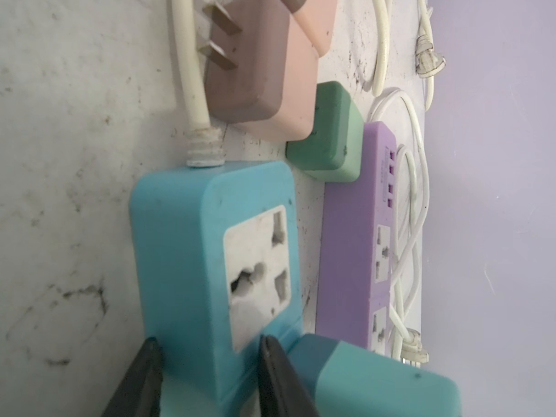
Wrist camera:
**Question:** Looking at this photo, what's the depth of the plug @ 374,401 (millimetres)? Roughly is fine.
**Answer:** 93

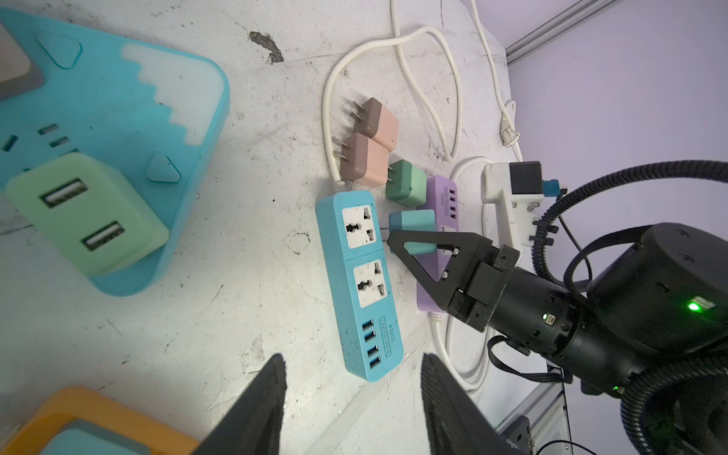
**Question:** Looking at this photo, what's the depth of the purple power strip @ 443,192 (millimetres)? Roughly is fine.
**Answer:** 327

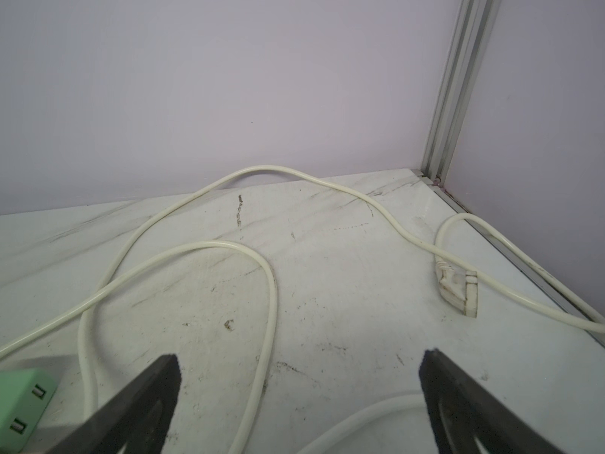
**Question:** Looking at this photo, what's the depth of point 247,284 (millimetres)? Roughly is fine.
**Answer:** 251

